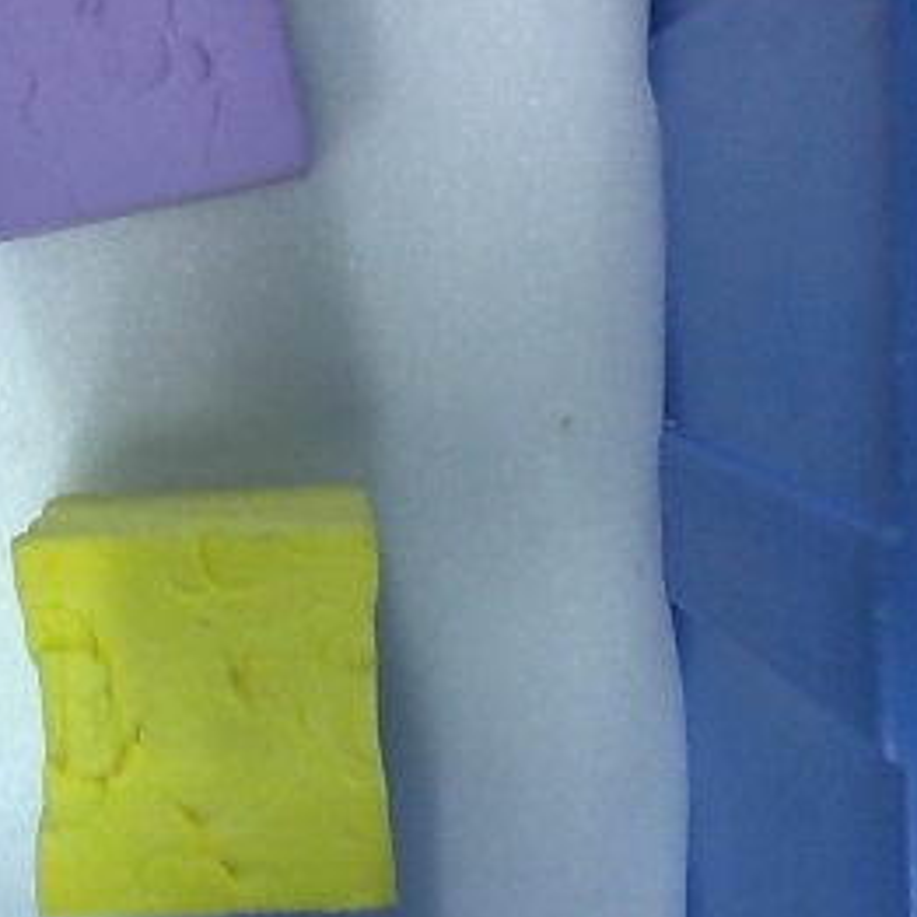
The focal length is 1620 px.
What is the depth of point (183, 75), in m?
0.233
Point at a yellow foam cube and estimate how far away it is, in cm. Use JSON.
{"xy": [204, 705], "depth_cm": 25.2}
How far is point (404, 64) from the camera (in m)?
0.286
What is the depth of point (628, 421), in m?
0.298
